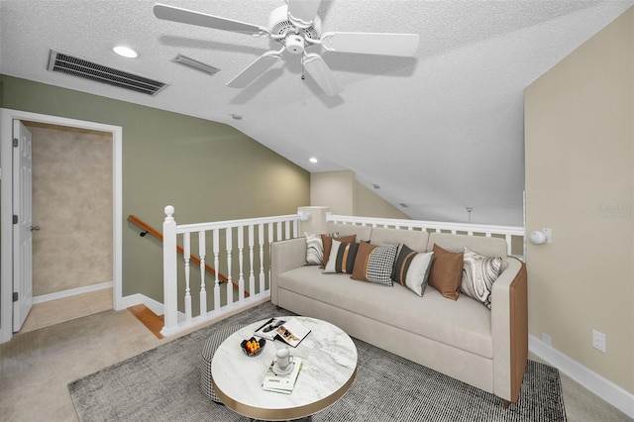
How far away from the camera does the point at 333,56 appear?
224cm

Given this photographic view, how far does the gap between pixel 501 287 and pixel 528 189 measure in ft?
3.59

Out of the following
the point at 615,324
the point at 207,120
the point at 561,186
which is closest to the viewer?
the point at 615,324

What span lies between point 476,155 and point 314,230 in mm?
2206

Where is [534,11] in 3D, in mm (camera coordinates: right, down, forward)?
(1296, -1190, 1634)

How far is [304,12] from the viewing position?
4.00 feet

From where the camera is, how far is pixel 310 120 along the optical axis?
3656 millimetres

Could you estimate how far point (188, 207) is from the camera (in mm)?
3918

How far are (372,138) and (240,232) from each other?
212 cm

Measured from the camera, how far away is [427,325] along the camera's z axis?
1867 mm

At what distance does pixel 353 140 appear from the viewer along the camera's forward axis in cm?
387

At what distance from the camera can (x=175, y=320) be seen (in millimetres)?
2561

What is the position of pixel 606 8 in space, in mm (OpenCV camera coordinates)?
(1640, -1147, 1552)

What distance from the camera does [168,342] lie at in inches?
93.8

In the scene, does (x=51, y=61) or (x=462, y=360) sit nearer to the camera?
(x=462, y=360)

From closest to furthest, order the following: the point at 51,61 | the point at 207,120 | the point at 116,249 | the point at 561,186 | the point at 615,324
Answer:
1. the point at 615,324
2. the point at 561,186
3. the point at 51,61
4. the point at 116,249
5. the point at 207,120

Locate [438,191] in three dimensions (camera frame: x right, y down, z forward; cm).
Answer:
(198, -32, 448)

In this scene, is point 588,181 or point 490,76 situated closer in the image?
point 588,181

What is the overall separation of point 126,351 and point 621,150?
3.76 meters

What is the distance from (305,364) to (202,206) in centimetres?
326

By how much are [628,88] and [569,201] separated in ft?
2.38

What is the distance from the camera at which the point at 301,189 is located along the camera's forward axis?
225 inches

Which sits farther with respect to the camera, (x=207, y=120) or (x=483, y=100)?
(x=207, y=120)
